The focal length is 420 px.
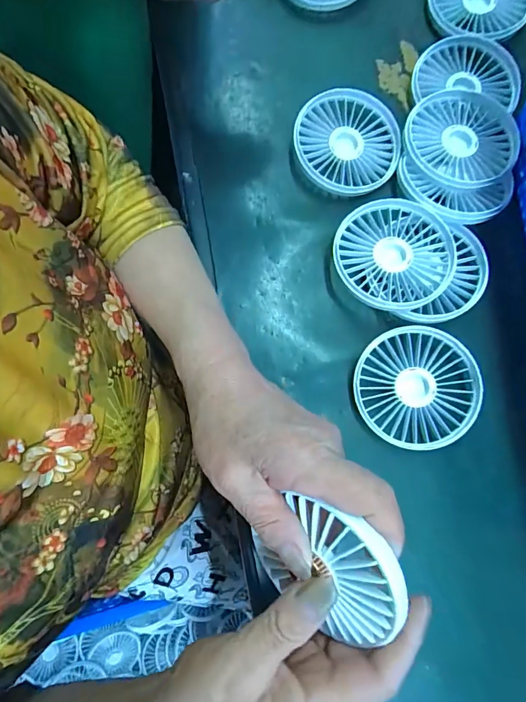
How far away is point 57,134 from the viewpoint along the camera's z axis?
0.233 metres

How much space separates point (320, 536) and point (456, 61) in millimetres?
420

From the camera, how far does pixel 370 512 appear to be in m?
0.187

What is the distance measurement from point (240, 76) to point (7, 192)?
11.03 inches

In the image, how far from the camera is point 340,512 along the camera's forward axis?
0.192m

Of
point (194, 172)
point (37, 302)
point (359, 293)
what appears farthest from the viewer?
point (194, 172)

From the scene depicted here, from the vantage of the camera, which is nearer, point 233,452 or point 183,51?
point 233,452

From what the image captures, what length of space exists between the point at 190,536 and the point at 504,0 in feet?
1.964

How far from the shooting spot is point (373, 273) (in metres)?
0.329

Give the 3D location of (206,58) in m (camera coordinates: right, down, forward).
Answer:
(-0.052, -0.259, 0.382)

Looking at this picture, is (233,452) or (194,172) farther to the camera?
(194,172)

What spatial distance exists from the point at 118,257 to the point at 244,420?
14.1cm

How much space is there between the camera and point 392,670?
192 millimetres

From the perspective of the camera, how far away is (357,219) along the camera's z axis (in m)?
0.340

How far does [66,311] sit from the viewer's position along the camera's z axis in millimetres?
206

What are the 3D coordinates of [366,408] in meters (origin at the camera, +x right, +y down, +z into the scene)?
(0.076, 0.044, 0.318)

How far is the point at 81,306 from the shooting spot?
0.220 meters

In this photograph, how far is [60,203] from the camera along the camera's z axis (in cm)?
22.7

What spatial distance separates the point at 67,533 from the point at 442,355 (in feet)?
0.917

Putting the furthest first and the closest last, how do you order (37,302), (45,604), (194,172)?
(194,172)
(45,604)
(37,302)

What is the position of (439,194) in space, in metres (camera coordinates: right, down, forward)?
(0.140, -0.123, 0.352)

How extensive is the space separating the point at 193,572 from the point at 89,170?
402 mm

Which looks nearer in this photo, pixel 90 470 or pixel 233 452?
pixel 233 452
